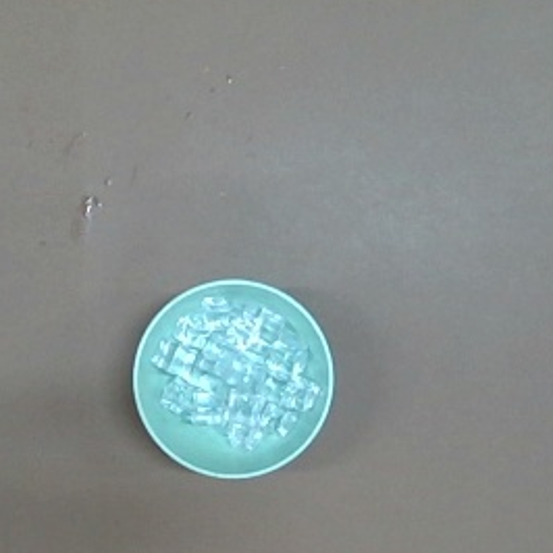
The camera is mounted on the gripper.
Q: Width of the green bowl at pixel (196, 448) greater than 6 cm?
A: Yep.
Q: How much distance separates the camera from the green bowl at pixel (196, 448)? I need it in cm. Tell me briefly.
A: The green bowl at pixel (196, 448) sits 57.0 cm from the camera.
